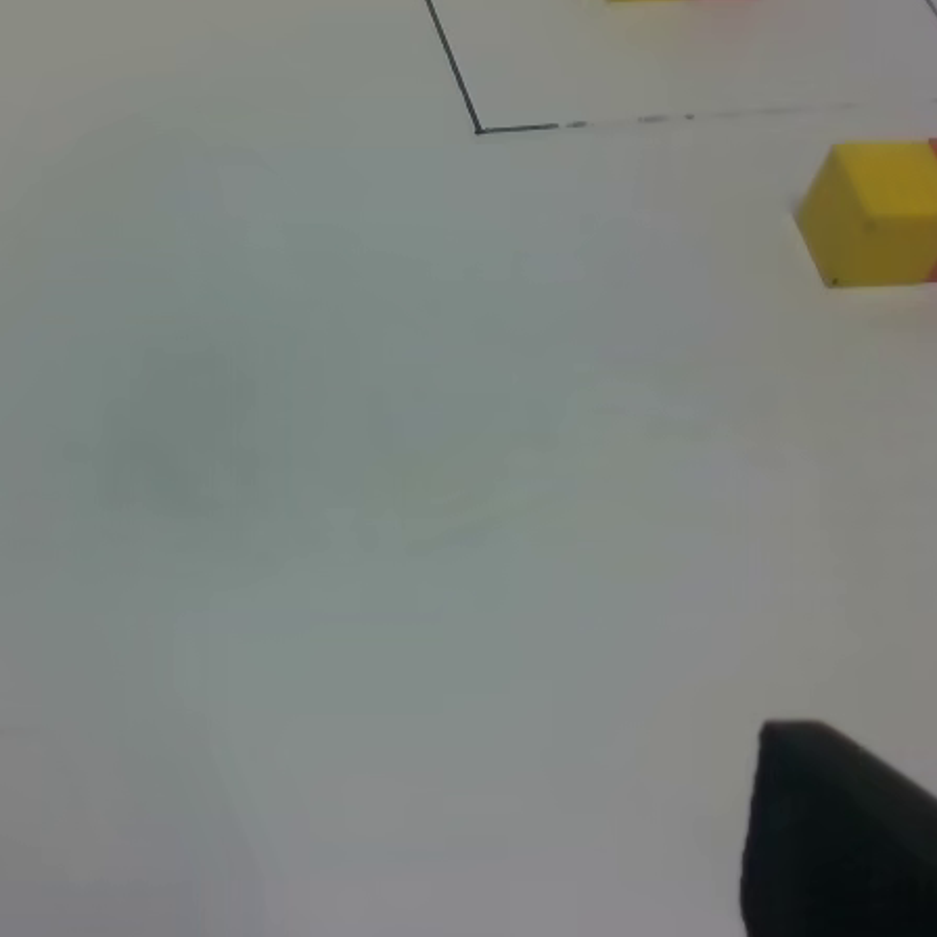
I'm aiming for the yellow cube: left or right from here?
right

Measured only along the gripper's pointing direction, how far away from the fingertips is the yellow cube, in mm?
338

